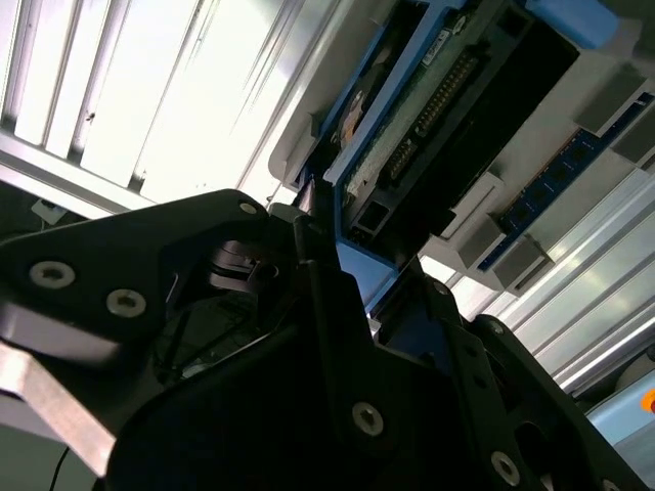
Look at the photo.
**Question:** Distance between the spot at x=642, y=219 and the spot at x=274, y=57 please
[centimetres] Digits only.
**Answer:** 28.2

**Question:** Find the difference in distance from the camera, the spot at x=141, y=194 versus the spot at x=274, y=57. [centimetres] Digits only.
**Answer:** 4.6

**Question:** Compared with the spot at x=48, y=293, is the spot at x=642, y=219 closer to the camera? Answer yes or no.
**Answer:** no

**Question:** Using depth, how far is the spot at x=40, y=222 from the spot at x=141, y=194 (centimetres)? Digits only.
**Answer:** 118.9

**Question:** Checking: how far is the spot at x=40, y=222 from my camera right now (centimetres)? Digits only.
**Answer:** 121.1

**Question:** From this vantage point, how far off is the spot at x=87, y=286 (centimetres)? Digits only.
**Answer:** 6.8

